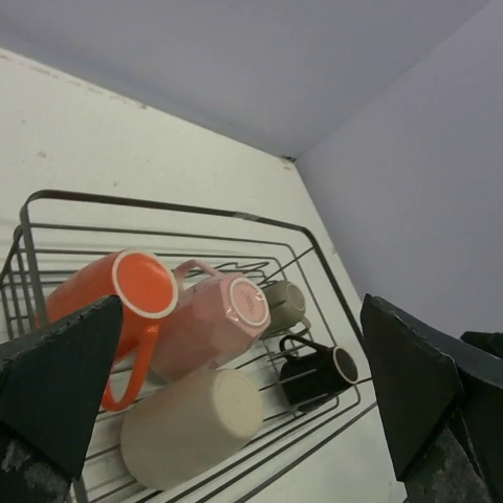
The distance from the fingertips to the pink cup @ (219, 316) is 7.9 in.
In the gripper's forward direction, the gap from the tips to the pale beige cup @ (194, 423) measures 1.0 in.
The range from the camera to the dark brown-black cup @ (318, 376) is 19.3 in.
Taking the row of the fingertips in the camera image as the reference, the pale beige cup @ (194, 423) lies below it.
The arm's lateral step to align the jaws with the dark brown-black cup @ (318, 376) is 3.1 in right.
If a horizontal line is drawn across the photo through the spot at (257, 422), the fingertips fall above it.
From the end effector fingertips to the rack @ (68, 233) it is 13.6 in.
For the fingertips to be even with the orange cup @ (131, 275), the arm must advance 4.2 in.
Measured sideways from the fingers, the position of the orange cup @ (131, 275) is 3.3 in left.
